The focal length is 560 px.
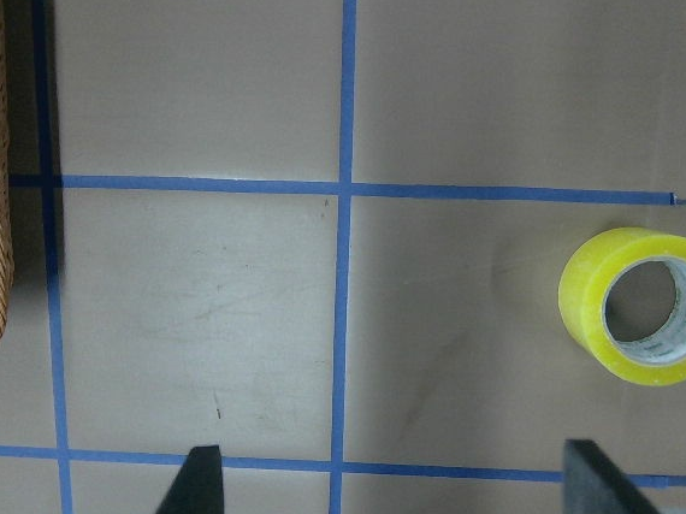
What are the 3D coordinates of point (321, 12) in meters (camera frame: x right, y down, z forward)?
(-0.016, -0.182, 0.413)

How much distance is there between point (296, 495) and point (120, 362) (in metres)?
0.19

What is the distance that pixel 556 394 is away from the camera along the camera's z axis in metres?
0.46

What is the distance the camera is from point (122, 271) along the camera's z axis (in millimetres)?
457

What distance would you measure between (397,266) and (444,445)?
160mm

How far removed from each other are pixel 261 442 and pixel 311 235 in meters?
0.18

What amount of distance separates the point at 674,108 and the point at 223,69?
0.34 meters

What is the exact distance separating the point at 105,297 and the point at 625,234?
412mm

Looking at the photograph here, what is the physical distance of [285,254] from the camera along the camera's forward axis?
0.45 m

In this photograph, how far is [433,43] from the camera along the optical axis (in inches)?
16.28

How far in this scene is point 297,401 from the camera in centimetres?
47.0

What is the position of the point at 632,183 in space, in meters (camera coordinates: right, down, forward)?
(0.223, -0.057, 0.426)

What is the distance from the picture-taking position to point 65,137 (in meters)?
0.44

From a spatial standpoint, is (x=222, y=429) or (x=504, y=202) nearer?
(x=504, y=202)

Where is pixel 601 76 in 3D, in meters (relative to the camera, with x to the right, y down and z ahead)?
(0.192, -0.135, 0.412)

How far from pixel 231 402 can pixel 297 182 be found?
195 millimetres

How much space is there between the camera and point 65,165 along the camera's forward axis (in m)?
0.44

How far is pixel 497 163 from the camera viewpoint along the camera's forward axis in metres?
0.43

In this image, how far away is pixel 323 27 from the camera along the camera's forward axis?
415 millimetres

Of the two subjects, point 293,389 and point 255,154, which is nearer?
point 255,154

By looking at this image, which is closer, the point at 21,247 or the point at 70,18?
the point at 70,18
